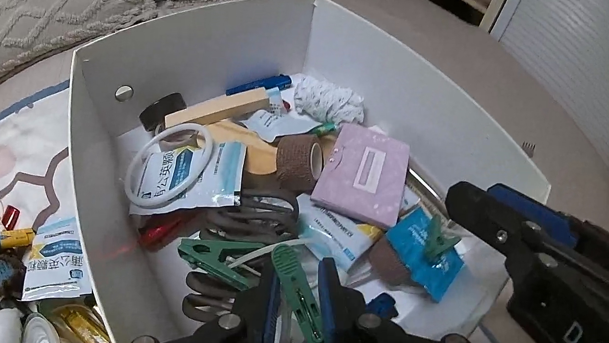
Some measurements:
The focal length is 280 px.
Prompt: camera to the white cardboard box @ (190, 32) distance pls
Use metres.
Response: Close to 0.222 metres.

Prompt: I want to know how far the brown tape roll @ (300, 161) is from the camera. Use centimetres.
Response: It's 20.0 centimetres away.

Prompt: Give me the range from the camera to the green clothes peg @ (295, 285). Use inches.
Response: Around 4.4 inches.

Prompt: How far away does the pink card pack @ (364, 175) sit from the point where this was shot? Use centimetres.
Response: I'd say 21.9 centimetres.

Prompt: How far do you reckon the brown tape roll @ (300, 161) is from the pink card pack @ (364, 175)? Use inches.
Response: Around 2.2 inches.

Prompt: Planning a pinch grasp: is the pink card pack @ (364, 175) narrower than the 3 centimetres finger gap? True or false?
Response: False.

